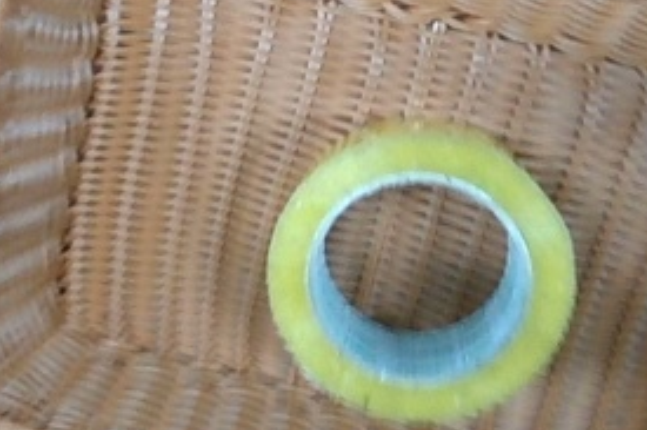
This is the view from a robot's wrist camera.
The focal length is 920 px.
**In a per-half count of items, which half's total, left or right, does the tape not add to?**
left

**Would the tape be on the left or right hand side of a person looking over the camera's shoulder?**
right

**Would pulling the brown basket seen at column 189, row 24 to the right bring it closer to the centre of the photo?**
yes

